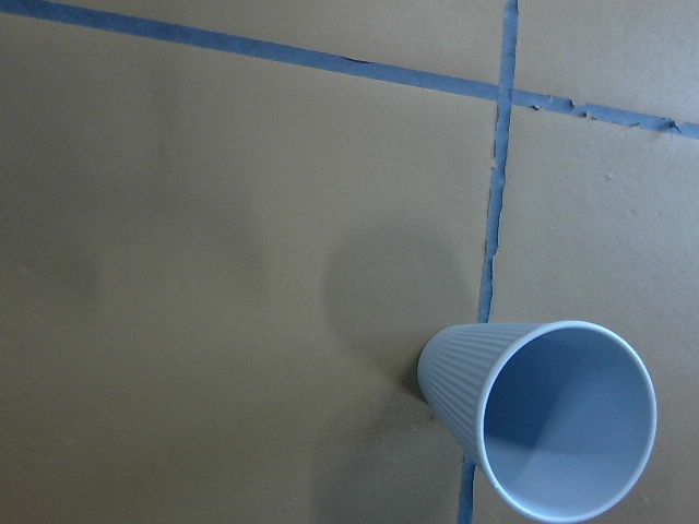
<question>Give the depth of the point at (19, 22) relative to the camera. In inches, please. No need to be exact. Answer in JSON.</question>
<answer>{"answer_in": 10}</answer>
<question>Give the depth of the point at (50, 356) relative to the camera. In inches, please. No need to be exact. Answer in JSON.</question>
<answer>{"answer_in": 10}</answer>
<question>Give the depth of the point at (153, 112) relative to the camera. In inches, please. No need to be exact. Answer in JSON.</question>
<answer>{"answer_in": 11}</answer>
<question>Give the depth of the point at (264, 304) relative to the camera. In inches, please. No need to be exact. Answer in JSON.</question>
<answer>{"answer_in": 11}</answer>
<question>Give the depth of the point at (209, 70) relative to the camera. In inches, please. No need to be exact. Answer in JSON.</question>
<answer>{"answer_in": 11}</answer>
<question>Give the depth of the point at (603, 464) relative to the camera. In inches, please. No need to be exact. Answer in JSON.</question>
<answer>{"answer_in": 9}</answer>
